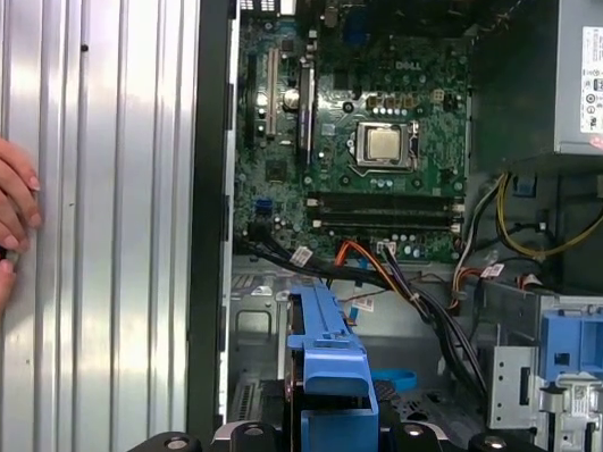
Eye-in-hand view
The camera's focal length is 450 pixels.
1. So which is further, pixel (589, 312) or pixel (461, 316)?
pixel (461, 316)
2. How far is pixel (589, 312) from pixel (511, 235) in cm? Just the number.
16.6
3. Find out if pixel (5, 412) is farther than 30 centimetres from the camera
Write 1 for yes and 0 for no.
1
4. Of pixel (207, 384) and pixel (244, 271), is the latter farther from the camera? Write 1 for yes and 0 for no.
1
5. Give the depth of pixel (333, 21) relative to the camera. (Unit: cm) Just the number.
44.3
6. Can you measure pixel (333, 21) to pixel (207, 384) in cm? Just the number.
35.3
